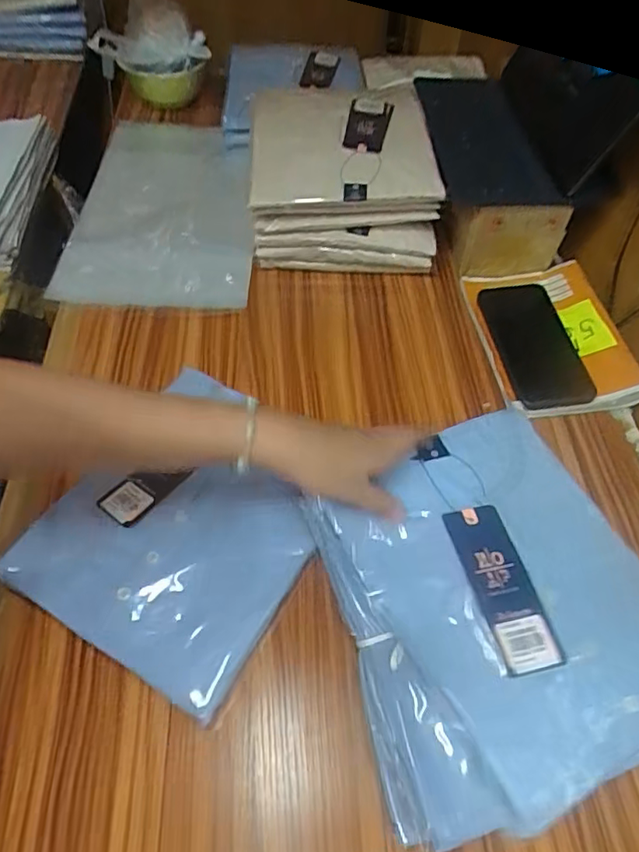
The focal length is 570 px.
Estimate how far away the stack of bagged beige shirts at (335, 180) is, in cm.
71.0
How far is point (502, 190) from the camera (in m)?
0.656
